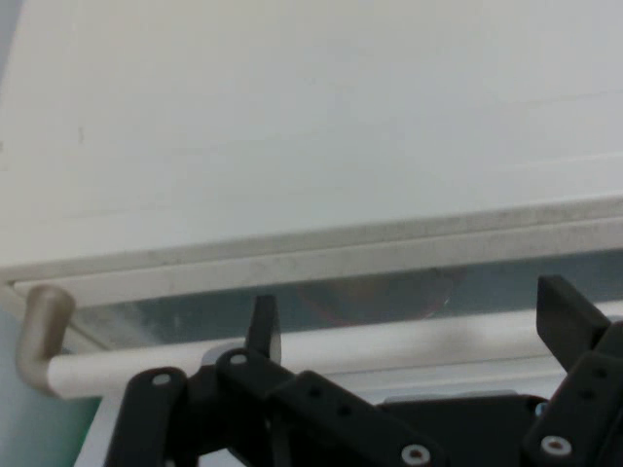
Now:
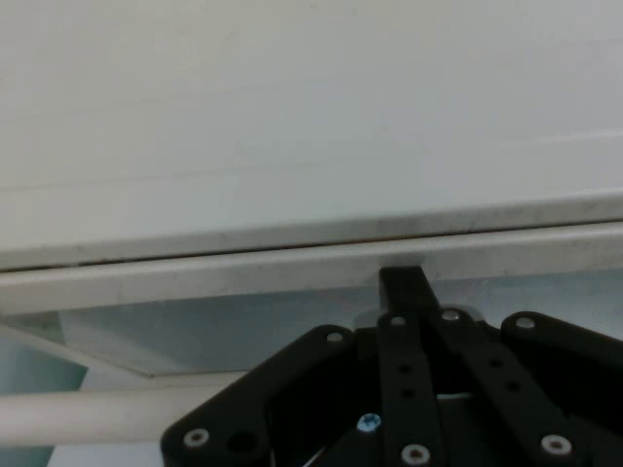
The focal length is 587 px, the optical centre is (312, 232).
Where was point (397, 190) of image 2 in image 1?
[369, 221]
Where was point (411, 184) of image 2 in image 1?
[378, 217]
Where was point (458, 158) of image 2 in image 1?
[409, 200]
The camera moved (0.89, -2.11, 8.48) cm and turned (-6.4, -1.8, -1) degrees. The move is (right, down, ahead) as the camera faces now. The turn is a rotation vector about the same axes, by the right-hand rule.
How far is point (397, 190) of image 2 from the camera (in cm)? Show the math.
Match in image 1: (369, 221)
Lens distortion: small
With the camera's turn undone = (369, 221) rotated by (6.4, 1.8, 1) degrees = (389, 156)
Disparity in y = 156 - 190 = -34 px
Pixels from centre = 156 - 232 = -76 px
Depth = (focal length * move down - pixels from centre * move ahead) / disparity = (587 * (-2.11) - (-76) * 8.48) / (-34) = (-1238.57 - (-644.48)) / (-34) = -594.09 / (-34) = 17.5 cm
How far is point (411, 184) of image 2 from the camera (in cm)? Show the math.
Match in image 1: (378, 217)
Lens distortion: small
With the camera's turn undone = (378, 217) rotated by (6.4, 1.8, 1) degrees = (398, 152)
Disparity in y = 152 - 184 = -32 px
Pixels from centre = 152 - 232 = -80 px
Depth = (focal length * move down - pixels from centre * move ahead) / disparity = (587 * (-2.11) - (-80) * 8.48) / (-32) = (-1238.57 - (-678.4)) / (-32) = -560.17 / (-32) = 17.5 cm
